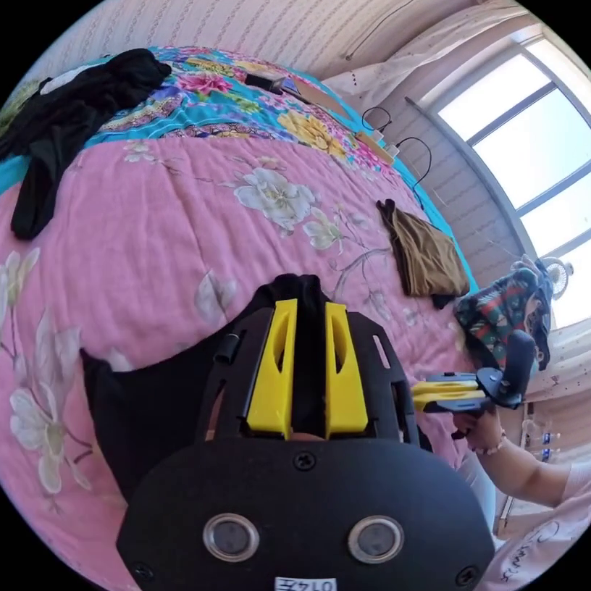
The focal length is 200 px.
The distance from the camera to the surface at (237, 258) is 192 mm.
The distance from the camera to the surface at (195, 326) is 155 mm.
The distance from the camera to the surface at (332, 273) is 247 mm.
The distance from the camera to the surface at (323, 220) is 271 mm.
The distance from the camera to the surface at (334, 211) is 293 mm.
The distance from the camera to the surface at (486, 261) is 890 mm.
